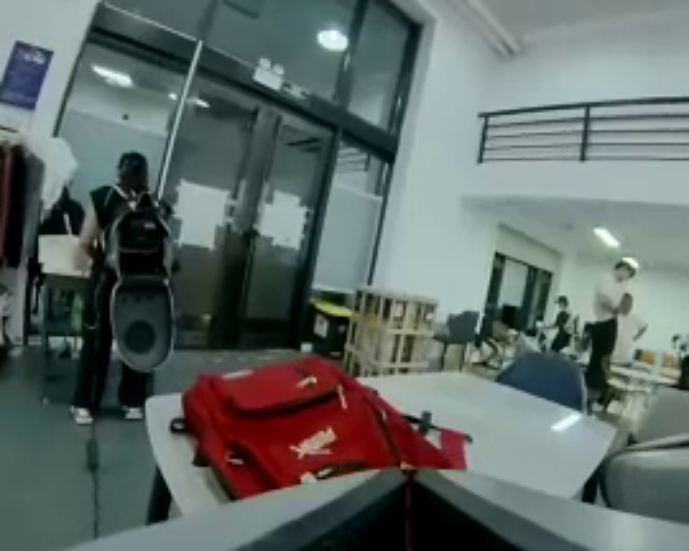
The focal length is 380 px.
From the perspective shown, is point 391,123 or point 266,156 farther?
point 391,123

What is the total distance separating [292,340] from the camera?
4.22m

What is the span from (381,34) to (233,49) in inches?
80.15

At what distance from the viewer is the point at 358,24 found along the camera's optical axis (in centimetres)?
404.6

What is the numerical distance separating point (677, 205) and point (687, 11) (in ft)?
8.24

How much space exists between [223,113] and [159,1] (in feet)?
3.67

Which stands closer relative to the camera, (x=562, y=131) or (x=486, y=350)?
(x=562, y=131)

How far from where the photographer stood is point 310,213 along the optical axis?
412.9 cm

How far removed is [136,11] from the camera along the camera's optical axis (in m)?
2.65

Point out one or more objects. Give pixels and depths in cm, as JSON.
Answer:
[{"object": "red backpack", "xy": [307, 422], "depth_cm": 60.6}]

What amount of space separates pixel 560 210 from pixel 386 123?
8.690 feet

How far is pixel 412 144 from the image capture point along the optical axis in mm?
4448

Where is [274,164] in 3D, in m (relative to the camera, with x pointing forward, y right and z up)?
(3.769, -0.708, 1.099)

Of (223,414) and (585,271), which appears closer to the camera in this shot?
(223,414)

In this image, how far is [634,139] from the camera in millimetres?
3581

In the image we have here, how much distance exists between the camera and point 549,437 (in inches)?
32.29

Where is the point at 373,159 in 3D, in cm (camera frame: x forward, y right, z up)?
(458.1, 33.8, 142.1)

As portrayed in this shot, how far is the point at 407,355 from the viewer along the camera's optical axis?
127.05 inches
